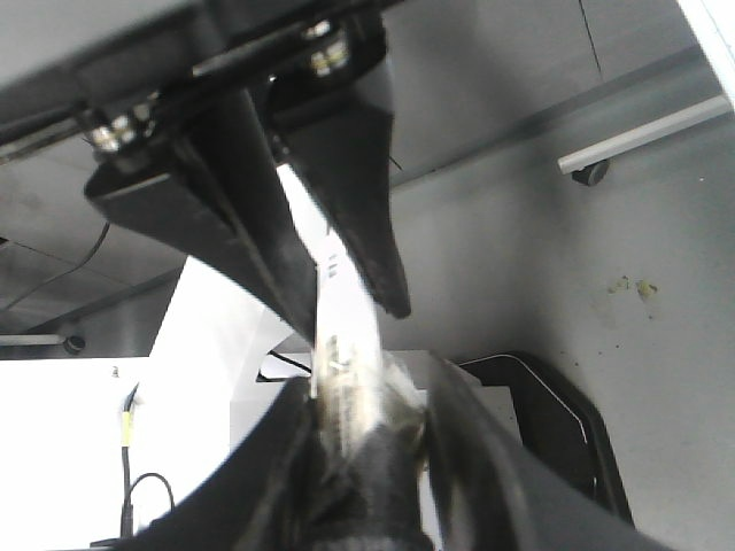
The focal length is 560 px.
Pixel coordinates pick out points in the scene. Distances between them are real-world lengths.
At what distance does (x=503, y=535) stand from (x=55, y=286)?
1753 mm

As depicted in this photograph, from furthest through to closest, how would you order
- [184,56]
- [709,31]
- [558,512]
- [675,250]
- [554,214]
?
[554,214] > [675,250] > [709,31] > [184,56] > [558,512]

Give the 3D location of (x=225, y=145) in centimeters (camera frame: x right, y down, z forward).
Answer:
(-2.9, -2.5, 12.0)

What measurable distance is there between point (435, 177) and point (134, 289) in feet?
3.101

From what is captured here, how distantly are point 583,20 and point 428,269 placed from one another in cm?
54.9

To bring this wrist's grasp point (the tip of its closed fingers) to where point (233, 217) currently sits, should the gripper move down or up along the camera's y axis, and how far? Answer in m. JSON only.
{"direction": "up", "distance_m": 0.042}

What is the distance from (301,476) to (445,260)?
44.23 inches

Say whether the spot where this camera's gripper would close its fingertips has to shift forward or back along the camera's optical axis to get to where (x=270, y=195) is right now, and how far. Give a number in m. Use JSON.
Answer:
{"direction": "forward", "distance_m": 0.021}

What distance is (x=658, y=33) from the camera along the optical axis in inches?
36.01

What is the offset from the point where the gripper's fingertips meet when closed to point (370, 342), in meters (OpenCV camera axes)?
(-0.002, -0.014, 0.009)

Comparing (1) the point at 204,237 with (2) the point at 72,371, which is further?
(2) the point at 72,371

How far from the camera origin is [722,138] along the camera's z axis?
995mm

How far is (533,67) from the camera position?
3.169 ft

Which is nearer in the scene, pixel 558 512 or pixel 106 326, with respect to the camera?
pixel 558 512

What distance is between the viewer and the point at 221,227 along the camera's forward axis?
0.121 meters

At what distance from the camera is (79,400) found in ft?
1.762

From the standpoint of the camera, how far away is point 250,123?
0.436 ft

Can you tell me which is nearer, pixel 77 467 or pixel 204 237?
pixel 204 237

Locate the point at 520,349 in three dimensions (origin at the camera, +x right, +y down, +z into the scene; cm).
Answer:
(29.0, 16.1, 104.7)

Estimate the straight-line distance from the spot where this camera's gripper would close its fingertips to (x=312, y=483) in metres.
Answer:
0.024

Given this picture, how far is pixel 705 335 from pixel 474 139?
0.554 m

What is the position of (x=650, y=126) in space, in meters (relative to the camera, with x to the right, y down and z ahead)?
(0.507, -0.240, 1.010)

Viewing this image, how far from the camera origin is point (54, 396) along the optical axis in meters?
0.529

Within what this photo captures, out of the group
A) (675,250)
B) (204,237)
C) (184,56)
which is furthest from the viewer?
(675,250)

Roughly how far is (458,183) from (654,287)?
1.490 ft

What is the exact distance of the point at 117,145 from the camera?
105 millimetres

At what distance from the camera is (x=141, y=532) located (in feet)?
0.218
